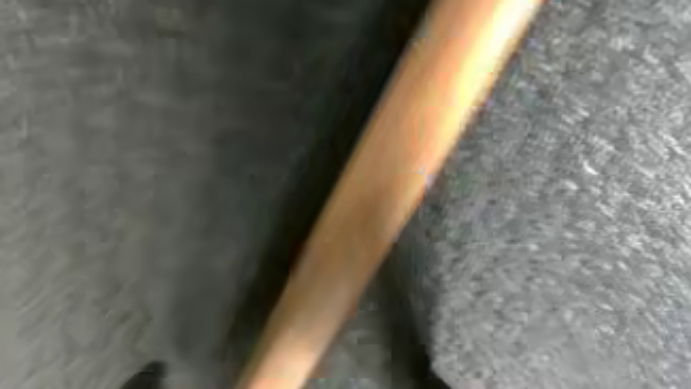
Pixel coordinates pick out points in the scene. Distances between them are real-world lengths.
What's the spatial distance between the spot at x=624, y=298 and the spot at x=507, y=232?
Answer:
21 millimeters
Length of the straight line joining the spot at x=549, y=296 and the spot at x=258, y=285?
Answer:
40 millimeters
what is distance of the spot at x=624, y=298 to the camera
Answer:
99 millimeters
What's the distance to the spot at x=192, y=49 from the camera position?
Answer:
76 millimeters
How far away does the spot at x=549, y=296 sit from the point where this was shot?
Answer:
98 millimeters
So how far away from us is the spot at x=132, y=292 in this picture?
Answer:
100 millimeters
